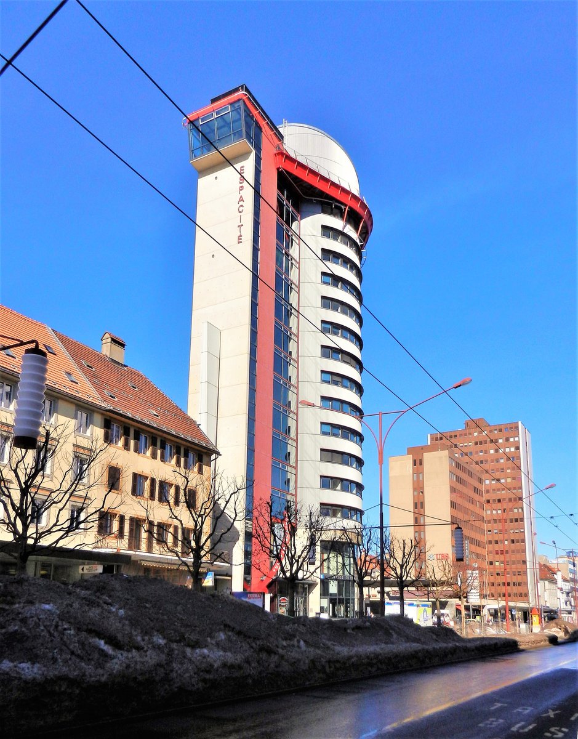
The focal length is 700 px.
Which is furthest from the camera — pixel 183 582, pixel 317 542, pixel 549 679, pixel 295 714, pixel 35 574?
pixel 317 542

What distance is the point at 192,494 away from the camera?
147 feet

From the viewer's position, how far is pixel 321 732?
10664mm

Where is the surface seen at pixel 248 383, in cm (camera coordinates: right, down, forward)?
(-322, 110, 5506)

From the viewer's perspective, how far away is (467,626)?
52.5 m

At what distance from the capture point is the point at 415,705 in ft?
45.3

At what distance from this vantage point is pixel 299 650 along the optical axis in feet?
58.2

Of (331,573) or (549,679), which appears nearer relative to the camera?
(549,679)

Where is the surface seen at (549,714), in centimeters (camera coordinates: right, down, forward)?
(492, 651, 1311)

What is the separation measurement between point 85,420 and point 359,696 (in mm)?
26375

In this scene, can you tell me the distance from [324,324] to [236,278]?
11.9 meters

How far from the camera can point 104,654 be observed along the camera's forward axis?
12016 millimetres

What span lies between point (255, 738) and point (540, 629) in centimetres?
5457

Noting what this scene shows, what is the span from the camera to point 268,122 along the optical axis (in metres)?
62.9

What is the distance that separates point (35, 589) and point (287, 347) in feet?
166

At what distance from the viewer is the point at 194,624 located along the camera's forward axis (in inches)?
615

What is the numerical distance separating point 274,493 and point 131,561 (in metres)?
20.4

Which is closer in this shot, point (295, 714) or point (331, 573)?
point (295, 714)

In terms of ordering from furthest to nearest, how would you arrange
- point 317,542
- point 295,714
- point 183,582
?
point 317,542
point 183,582
point 295,714

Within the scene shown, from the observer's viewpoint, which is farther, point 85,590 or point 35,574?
point 35,574

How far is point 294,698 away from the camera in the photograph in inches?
567

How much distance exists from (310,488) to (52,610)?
50135 millimetres

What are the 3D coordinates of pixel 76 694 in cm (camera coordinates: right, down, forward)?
(-328, 501, 1071)
